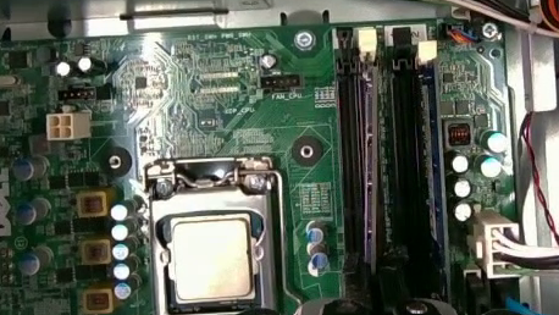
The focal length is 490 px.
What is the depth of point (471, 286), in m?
0.174
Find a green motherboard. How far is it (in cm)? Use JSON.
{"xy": [131, 164], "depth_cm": 18.8}
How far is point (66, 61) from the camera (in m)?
0.186
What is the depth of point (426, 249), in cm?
17.7
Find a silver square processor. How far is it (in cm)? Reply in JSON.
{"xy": [210, 269], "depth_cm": 18.2}
